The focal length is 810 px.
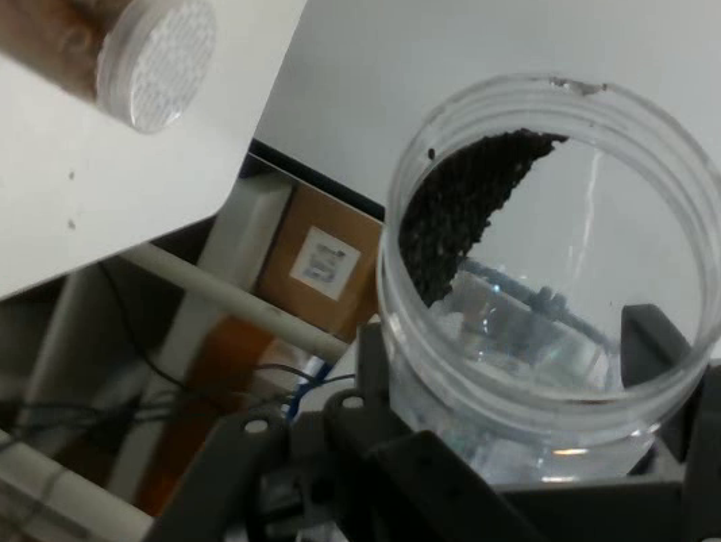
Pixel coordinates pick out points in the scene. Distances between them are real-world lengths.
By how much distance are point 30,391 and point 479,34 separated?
3.220 feet

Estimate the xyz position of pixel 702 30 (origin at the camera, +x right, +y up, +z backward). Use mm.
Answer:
(387, 272, -918)

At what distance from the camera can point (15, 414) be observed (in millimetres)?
1556

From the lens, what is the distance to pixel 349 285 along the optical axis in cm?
140.2

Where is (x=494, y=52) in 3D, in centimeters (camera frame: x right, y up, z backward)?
(16.9, 27.6, -102.1)

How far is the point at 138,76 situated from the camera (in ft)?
1.104

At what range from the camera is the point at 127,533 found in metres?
0.800

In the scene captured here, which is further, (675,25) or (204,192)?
(675,25)

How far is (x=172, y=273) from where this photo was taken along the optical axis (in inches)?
49.21

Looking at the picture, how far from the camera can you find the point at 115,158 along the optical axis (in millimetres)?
610

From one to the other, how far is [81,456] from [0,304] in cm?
33.3

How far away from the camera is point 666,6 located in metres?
0.922

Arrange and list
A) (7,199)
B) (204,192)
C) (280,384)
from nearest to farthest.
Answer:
(7,199) < (204,192) < (280,384)

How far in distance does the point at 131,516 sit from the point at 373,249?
668 mm

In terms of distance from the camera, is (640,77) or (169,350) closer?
(640,77)

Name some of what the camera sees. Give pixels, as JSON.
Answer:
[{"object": "grains", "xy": [466, 211]}, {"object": "jar", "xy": [561, 271]}]

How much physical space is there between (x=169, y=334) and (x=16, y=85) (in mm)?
911

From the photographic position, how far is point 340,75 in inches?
43.93
